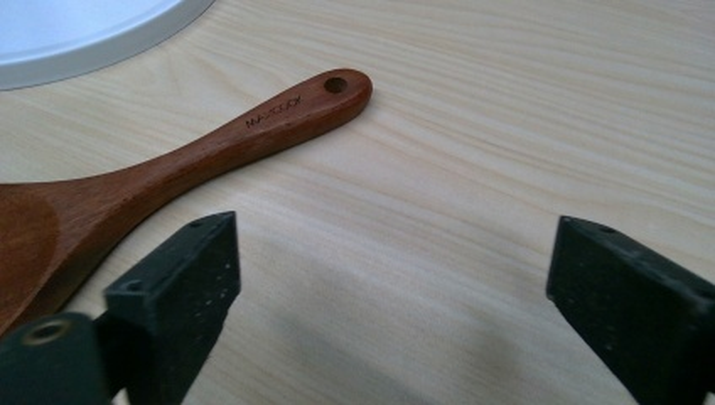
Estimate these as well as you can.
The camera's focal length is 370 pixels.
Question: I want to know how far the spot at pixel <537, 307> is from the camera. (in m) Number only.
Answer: 0.118

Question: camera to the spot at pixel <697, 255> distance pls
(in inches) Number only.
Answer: 5.1

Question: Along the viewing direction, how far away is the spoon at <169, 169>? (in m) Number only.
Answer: 0.128

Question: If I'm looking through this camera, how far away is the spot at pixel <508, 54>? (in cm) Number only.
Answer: 18.9

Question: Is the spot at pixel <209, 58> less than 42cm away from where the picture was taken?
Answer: Yes

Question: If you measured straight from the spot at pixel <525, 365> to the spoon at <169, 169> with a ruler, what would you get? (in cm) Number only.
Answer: 13.2

